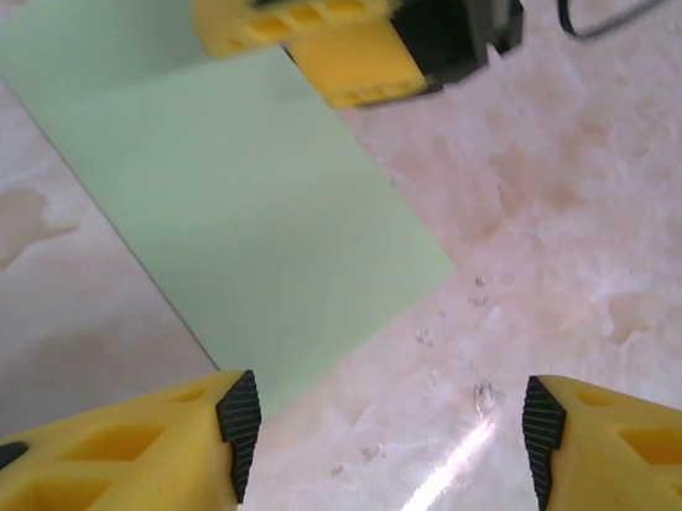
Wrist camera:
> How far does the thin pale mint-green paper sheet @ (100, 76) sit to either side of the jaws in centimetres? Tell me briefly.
Around 13 cm to the left.
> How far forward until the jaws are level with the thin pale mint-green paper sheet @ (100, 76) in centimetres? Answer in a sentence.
The thin pale mint-green paper sheet @ (100, 76) is 15 cm ahead.
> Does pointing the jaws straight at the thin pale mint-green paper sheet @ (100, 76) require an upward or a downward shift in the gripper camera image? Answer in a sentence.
Camera frame says up.
